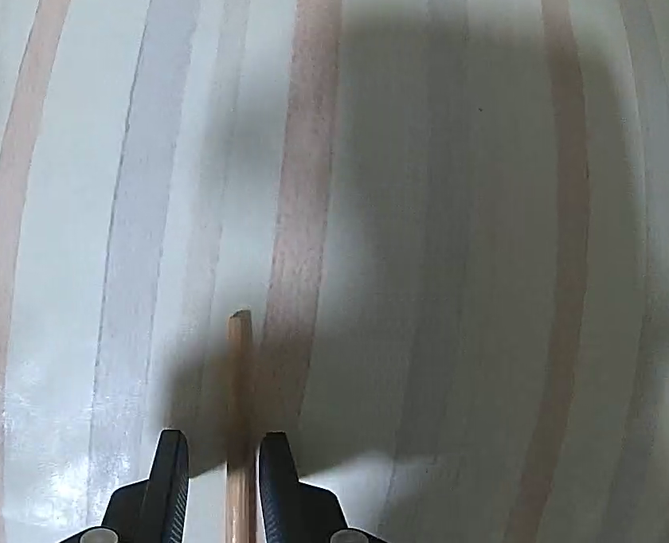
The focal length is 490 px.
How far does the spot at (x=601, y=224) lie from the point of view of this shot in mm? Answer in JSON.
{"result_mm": 128}
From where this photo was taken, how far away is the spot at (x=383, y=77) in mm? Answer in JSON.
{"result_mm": 124}
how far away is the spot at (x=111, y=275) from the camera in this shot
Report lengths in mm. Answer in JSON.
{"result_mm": 114}
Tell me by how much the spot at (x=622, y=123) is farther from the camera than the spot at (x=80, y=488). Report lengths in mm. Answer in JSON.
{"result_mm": 22}
